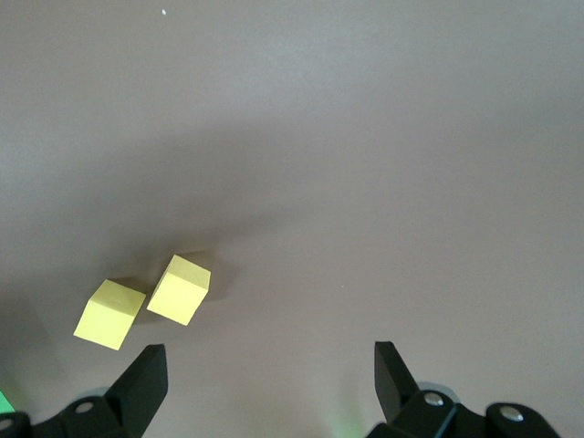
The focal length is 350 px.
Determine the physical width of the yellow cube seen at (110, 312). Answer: ~62 millimeters
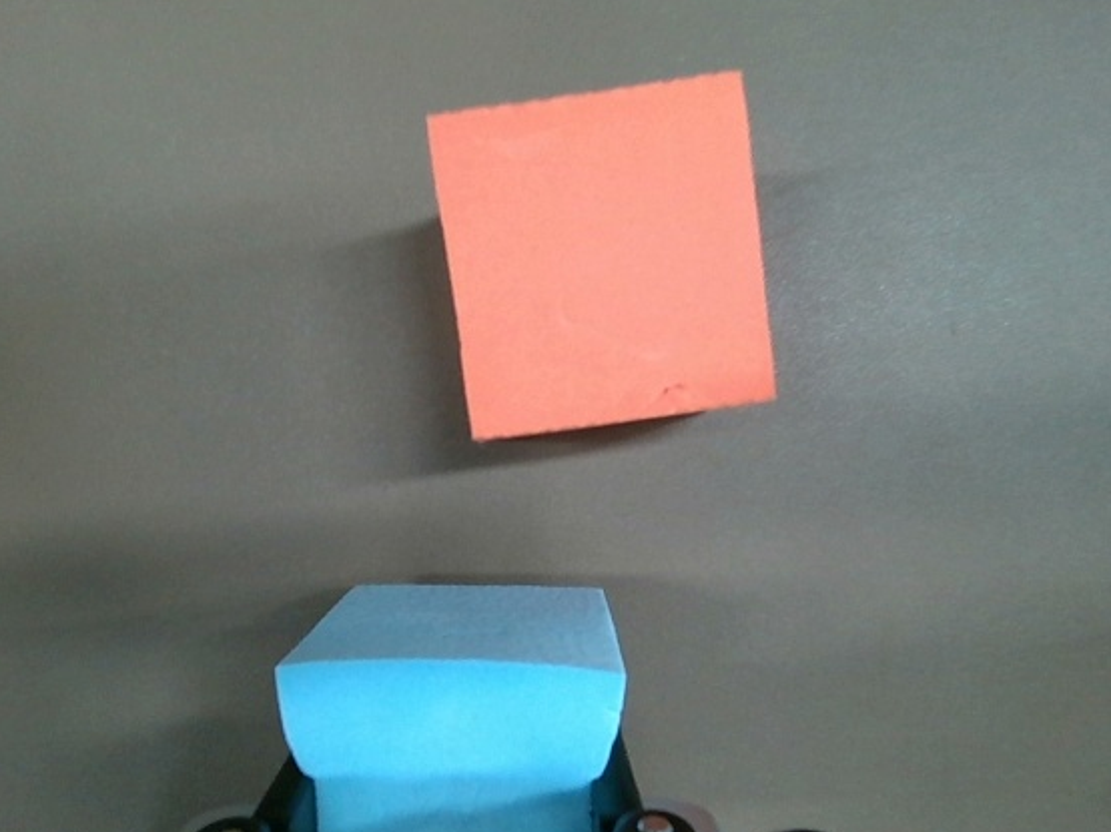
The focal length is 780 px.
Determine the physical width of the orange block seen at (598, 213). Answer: ~58 millimeters
